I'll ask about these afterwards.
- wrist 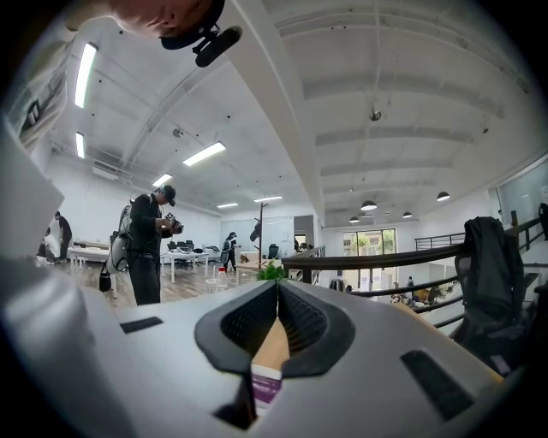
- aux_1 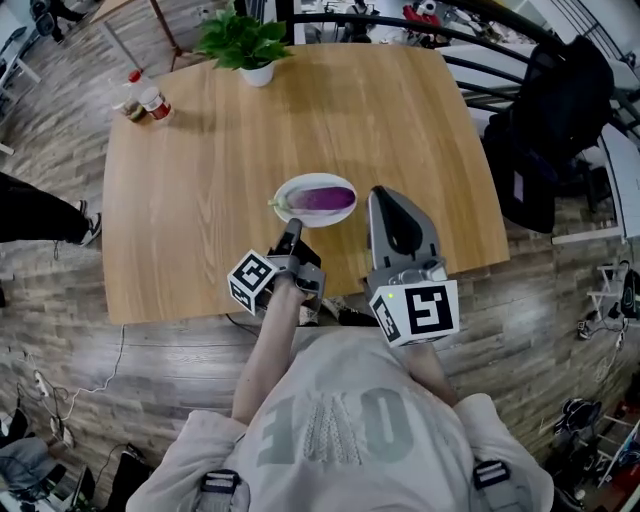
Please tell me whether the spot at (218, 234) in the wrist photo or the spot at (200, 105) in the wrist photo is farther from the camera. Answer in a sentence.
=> It would be the spot at (218, 234) in the wrist photo.
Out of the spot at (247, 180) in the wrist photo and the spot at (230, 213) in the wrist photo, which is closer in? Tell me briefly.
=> Closer: the spot at (247, 180) in the wrist photo
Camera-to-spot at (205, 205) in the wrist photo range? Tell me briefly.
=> Somewhere near 5.96 metres.
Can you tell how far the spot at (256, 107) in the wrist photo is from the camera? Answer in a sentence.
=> The depth is 1.99 metres.
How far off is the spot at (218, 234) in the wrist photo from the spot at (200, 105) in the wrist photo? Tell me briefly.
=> Roughly 5.82 metres.
